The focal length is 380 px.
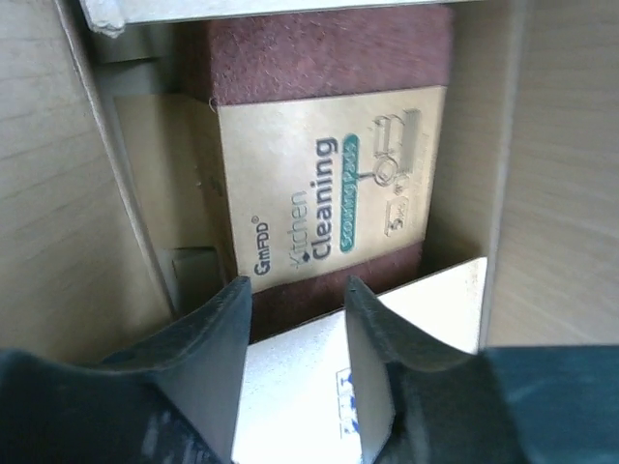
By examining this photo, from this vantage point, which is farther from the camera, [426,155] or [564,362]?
[426,155]

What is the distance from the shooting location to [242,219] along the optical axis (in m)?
0.139

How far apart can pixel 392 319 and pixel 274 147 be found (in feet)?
0.235

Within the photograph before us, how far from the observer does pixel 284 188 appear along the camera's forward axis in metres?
0.141

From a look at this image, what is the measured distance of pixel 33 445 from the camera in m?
0.040

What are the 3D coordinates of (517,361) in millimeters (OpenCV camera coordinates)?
(19, 12, 35)

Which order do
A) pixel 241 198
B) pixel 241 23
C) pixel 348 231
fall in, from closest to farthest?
pixel 241 23 < pixel 241 198 < pixel 348 231

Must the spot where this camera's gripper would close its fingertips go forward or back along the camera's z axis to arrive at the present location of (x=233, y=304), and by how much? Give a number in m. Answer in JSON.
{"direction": "back", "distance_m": 0.028}

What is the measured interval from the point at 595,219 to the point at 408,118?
7.9 cm

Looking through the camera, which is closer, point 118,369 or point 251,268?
point 118,369

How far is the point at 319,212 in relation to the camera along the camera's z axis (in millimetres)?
153

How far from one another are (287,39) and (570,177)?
0.112m

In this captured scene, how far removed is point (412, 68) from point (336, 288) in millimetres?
98

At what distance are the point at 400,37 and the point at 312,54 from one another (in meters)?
0.038

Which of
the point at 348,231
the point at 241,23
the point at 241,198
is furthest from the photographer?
the point at 348,231

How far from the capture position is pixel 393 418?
0.232 feet

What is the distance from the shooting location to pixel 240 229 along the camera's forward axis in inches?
5.51

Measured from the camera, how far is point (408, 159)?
16.7 centimetres

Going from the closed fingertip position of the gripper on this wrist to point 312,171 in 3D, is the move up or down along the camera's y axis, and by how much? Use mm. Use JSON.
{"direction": "up", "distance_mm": 43}

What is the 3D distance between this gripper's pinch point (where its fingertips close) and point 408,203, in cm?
6.8

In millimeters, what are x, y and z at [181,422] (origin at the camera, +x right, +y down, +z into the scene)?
(-26, 37, 74)

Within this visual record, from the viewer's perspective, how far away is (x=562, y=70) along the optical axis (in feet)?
0.422

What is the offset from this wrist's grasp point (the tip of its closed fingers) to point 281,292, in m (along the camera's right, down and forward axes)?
(-0.007, 0.005, 0.010)

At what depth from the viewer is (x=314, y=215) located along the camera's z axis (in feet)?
0.501

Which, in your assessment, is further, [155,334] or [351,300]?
[351,300]

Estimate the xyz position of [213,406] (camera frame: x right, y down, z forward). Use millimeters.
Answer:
(-26, 44, 97)
